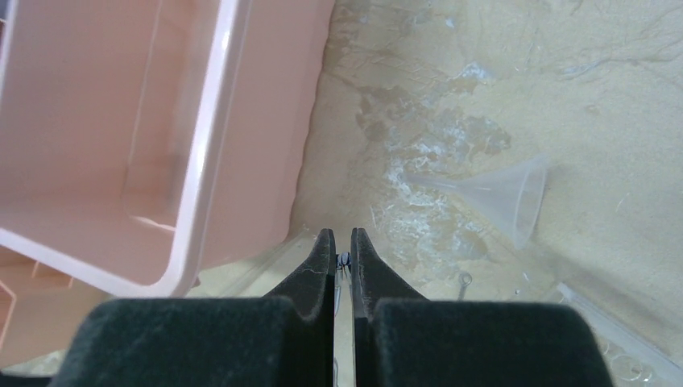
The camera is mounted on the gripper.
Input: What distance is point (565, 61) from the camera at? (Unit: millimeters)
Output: 250
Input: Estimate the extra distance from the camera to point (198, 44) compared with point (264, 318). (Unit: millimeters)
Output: 340
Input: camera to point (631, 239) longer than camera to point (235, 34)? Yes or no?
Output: yes
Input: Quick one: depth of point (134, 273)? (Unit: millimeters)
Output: 205
